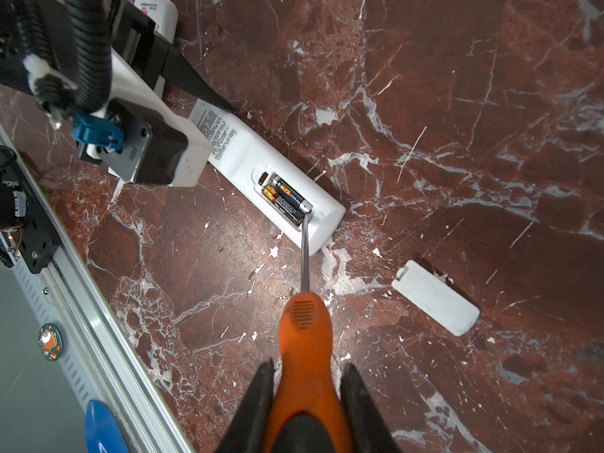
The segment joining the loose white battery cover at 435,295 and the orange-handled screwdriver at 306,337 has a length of fourteen centimetres.
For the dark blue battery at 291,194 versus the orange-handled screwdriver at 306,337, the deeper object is the dark blue battery.
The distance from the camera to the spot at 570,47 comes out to seventeen centimetres.
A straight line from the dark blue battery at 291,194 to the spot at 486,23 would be eighteen centimetres long.
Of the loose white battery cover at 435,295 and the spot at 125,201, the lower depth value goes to the loose white battery cover at 435,295.
